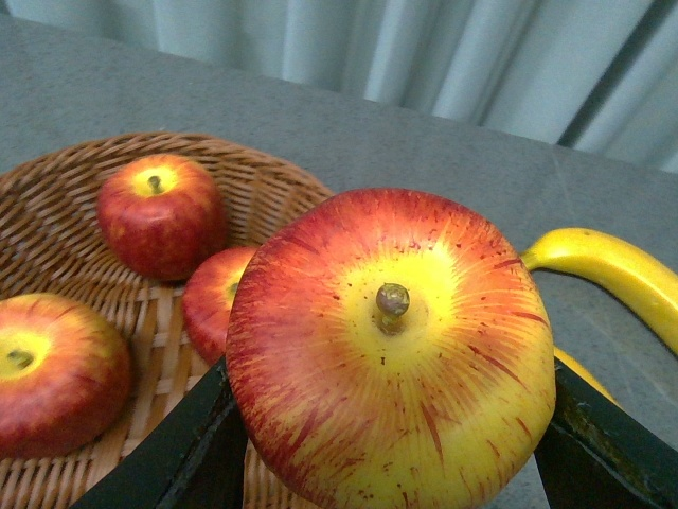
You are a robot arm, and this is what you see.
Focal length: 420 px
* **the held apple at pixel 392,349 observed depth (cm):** 7.3
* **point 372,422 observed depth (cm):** 6.7
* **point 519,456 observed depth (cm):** 6.9
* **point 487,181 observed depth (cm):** 43.5
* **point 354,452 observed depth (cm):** 6.6
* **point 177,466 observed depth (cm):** 6.1
